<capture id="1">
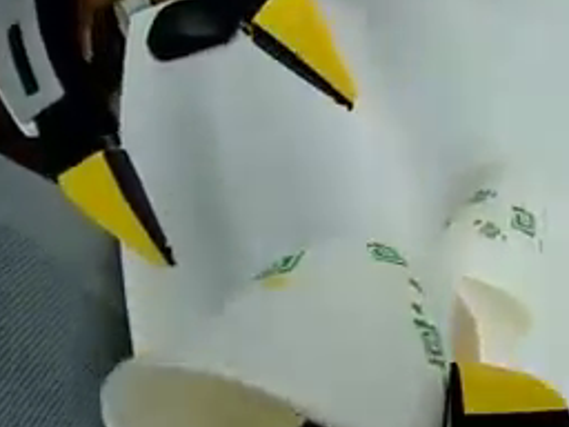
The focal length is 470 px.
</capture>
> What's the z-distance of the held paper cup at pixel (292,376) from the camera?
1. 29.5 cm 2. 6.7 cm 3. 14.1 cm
2
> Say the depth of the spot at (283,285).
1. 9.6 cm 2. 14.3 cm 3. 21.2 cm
1
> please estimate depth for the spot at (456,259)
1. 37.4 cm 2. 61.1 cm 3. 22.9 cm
3
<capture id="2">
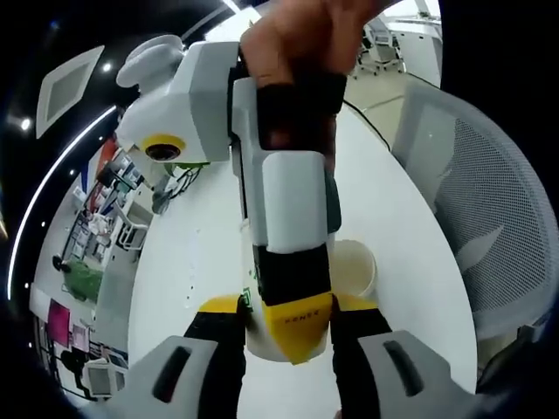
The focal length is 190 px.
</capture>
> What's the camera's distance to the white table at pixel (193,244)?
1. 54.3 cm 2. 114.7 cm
1
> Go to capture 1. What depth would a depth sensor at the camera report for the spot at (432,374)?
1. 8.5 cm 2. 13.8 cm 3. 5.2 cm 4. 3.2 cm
1
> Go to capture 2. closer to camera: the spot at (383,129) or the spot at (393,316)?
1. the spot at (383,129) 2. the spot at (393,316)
2
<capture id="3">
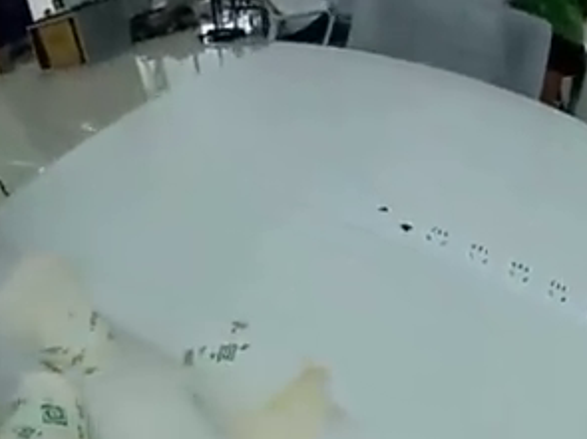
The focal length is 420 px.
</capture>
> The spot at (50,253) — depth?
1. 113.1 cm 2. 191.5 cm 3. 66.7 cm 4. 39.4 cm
4
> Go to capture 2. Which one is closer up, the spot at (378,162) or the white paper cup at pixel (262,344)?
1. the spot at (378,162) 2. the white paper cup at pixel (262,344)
2
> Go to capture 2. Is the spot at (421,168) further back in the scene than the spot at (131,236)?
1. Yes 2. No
2
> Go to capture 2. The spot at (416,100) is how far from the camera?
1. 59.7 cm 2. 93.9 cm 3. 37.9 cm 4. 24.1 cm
4
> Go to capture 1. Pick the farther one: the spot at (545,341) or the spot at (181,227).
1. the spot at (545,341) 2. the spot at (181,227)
2
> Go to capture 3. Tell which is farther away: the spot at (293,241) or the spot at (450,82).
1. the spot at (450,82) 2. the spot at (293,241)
1
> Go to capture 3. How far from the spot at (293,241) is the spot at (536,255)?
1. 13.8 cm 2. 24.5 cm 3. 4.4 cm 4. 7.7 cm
2
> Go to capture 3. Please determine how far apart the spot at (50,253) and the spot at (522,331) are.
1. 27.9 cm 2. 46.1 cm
2
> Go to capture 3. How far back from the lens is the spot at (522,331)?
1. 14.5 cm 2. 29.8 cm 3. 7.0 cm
2
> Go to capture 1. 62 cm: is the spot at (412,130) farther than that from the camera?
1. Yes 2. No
2
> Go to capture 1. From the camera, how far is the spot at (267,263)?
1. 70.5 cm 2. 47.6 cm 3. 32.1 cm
3
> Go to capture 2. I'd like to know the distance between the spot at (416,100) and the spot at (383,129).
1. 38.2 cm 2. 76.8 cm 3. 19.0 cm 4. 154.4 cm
4
